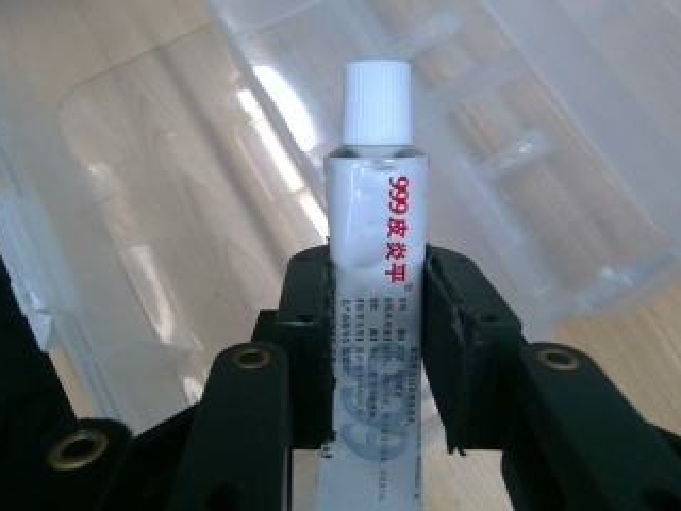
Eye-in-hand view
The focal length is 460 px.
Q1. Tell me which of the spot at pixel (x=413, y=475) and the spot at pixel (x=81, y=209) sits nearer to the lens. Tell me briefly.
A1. The spot at pixel (x=413, y=475), by the look of it.

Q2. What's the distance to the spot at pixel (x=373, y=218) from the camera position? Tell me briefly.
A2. The spot at pixel (x=373, y=218) sits about 3.7 in away.

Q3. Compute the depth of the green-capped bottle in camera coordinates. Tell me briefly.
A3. I don't see any green-capped bottle in this image.

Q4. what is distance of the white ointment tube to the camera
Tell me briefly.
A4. I'd say 3.8 in.

